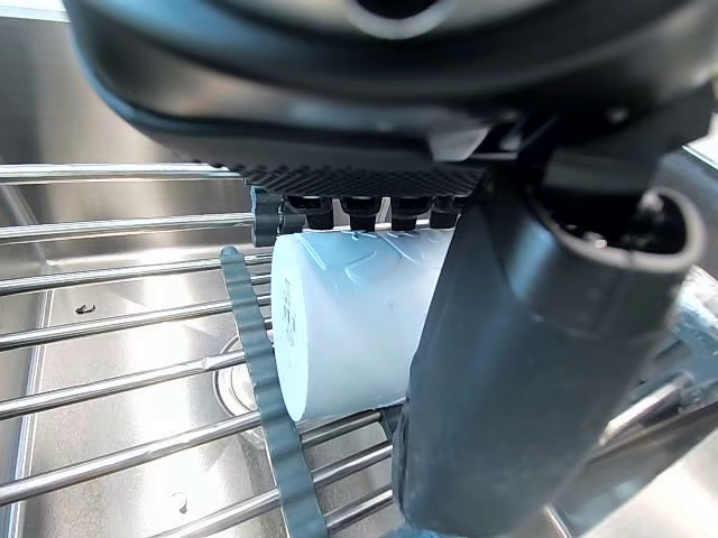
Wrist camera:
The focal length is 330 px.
If I'm looking through this camera, how far away is the point at [16, 154]?
=> 230mm
Let me check the distance from the point at [16, 154] to the point at [292, 293].
=> 287mm
Depth reading at the point at [462, 513]?
=> 71mm
How far away from the viewer does the point at [459, 485] sit?
=> 67mm
Distance of the point at [456, 471] from the lens?
=> 65mm
